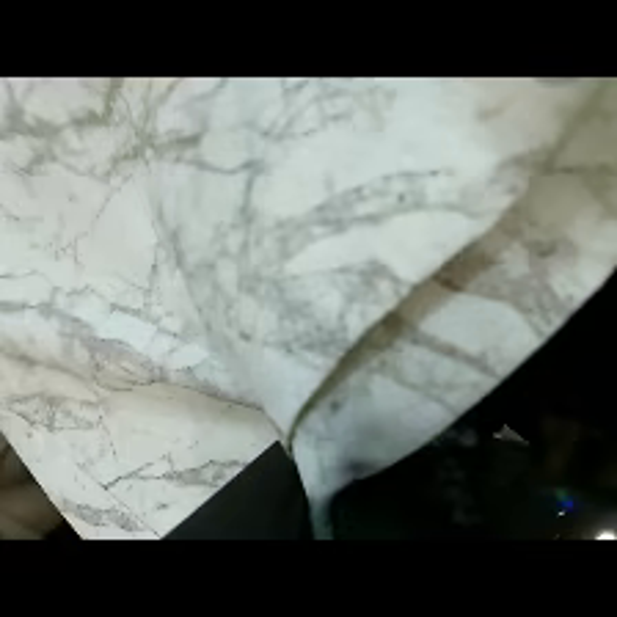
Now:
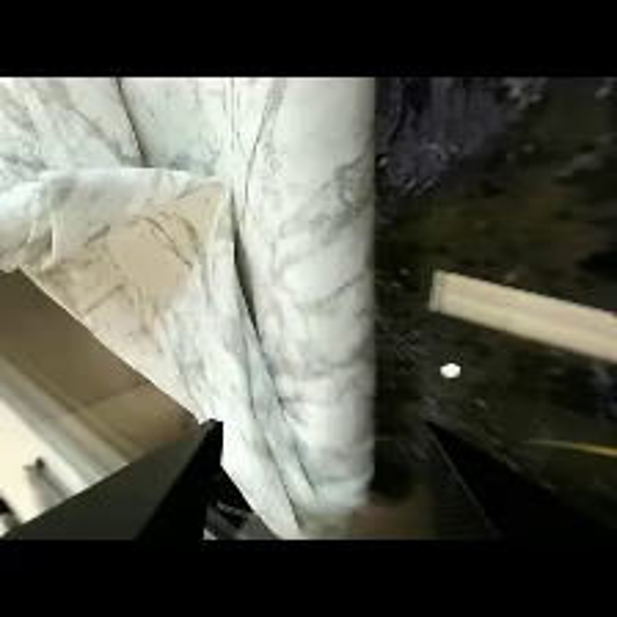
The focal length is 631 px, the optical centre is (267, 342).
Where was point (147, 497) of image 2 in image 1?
on the gripper
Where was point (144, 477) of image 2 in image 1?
on the gripper
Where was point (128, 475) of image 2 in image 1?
on the gripper
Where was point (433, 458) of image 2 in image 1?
on the gripper
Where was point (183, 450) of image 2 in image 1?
on the gripper
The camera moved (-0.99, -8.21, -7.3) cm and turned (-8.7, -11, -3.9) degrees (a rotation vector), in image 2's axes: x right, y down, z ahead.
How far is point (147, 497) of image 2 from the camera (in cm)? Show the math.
In image 1: it moves with the camera, so can't triangulate
Depth by eye ~ 11.8 cm
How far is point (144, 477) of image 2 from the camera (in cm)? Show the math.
In image 1: it moves with the camera, so can't triangulate
Depth by eye ~ 12.6 cm
